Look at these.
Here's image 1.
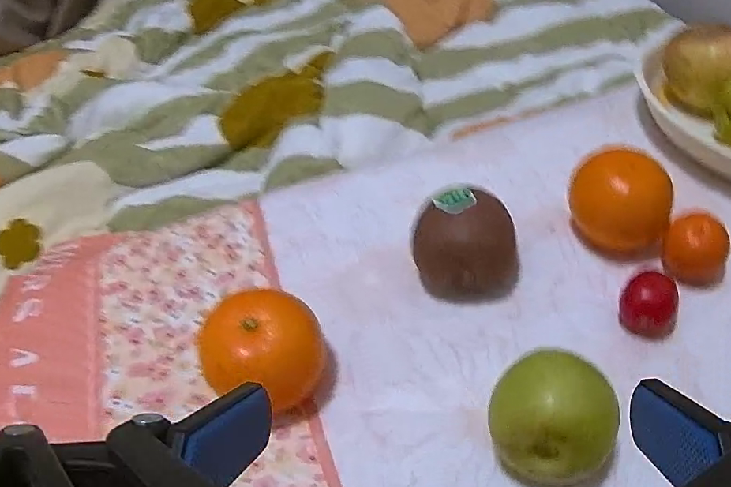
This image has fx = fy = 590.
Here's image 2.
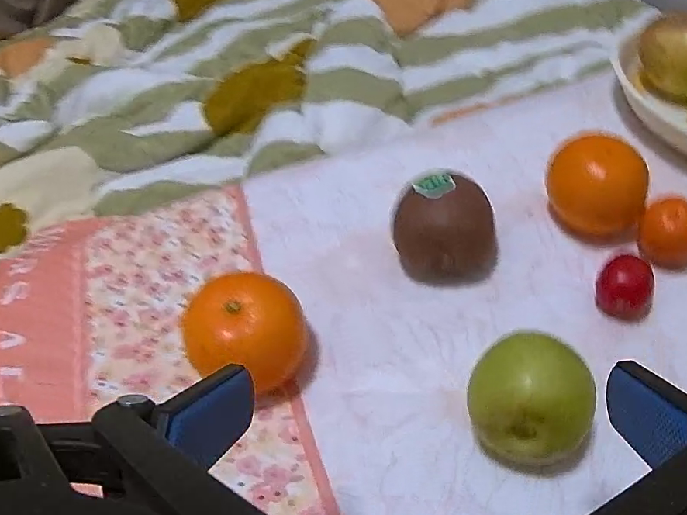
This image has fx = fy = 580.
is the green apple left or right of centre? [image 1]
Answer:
right
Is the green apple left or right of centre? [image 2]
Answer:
right
